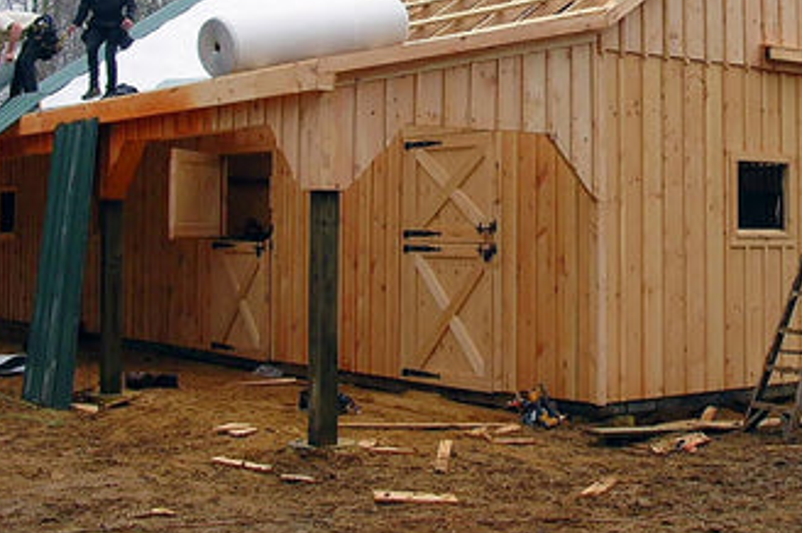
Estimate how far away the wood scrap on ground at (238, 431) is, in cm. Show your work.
Edge pixels: (213, 430), (258, 430)
True size ≈ 31.9 cm
Size in the image = 258 − 213 = 45 px
Focal length ≈ 1240 px
Distance = focal length × true size / size in the image = 1240 × 31.9 / 45 = 879.0 cm
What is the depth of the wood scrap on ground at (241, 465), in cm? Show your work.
Edge pixels: (210, 459), (272, 470)
True size ≈ 38.3 cm
Size in the image = √((272 − 210)² + (470 − 459)²) = 63 px
Distance = focal length × true size / size in the image = 1240 × 38.3 / 63 = 753.8 cm
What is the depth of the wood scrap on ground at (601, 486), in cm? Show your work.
Edge pixels: (580, 497), (618, 477)
True size ≈ 24.1 cm
Size in the image = √((618 − 580)² + (497 − 477)²) = 43 px
Distance = focal length × true size / size in the image = 1240 × 24.1 / 43 = 695.0 cm
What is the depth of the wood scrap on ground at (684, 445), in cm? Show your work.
Edge pixels: (649, 446), (711, 441)
True size ≈ 42.0 cm
Size in the image = √((711 − 649)² + (446 − 441)²) = 62 px
Distance = focal length × true size / size in the image = 1240 × 42.0 / 62 = 840.0 cm
